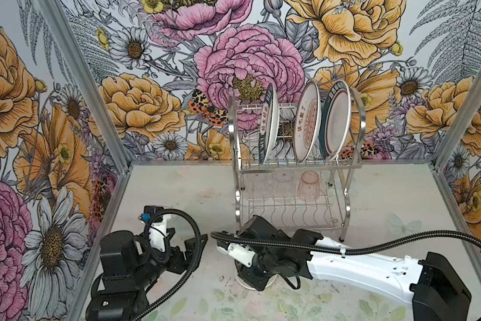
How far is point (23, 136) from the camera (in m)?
0.77
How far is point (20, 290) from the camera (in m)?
0.76
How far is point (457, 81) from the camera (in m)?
1.04
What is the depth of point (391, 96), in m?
1.08
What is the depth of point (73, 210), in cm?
96.4
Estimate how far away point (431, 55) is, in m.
0.98
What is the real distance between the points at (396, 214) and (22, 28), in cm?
114.5
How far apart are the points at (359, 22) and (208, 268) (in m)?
0.81
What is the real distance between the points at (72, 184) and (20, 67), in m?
0.33
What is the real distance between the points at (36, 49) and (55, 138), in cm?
21.7
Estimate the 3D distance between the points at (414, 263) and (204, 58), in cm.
81.0
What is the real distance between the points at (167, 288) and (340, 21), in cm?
87.5
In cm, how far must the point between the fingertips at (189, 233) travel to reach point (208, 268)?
23.1
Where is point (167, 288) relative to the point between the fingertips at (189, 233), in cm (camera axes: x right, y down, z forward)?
-9.5, 17.1, 14.7
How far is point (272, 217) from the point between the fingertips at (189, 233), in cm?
32.3
